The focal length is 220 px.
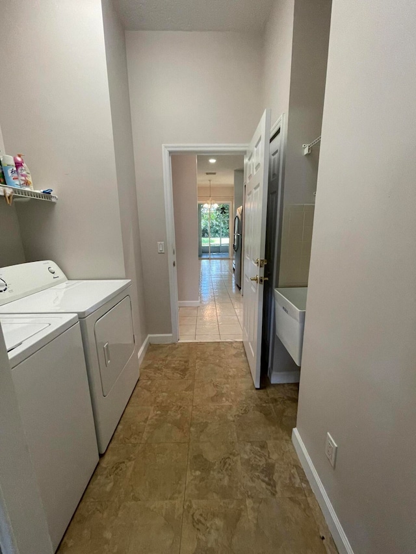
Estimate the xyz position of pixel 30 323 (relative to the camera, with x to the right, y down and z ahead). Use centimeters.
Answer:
(-82, 22, 100)

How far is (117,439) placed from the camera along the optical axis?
1.40 meters

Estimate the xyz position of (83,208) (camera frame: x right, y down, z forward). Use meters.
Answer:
(-0.98, -0.54, 1.71)

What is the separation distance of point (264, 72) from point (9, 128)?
2.12 m

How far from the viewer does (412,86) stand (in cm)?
56

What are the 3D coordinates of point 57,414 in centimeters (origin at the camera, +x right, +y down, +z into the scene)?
(-64, 59, 92)

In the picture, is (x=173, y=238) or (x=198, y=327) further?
(x=198, y=327)

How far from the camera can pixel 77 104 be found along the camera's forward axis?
1566 millimetres

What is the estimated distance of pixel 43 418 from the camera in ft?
2.78

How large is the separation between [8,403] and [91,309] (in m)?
0.70

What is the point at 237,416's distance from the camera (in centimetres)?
156

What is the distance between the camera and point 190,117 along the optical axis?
2090 mm

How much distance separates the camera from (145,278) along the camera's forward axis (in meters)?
2.41

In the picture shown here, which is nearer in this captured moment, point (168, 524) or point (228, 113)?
point (168, 524)

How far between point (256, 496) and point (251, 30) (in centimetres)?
344

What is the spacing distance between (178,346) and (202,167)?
4338mm

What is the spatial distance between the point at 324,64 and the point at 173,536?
8.94 feet

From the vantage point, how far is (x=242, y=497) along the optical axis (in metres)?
1.09

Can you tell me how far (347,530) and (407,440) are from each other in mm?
602

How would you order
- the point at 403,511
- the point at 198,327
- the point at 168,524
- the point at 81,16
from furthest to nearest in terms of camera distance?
the point at 198,327 → the point at 81,16 → the point at 168,524 → the point at 403,511

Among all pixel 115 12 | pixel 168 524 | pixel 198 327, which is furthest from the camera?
pixel 198 327

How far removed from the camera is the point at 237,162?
473cm

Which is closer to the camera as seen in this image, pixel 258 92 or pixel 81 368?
pixel 81 368
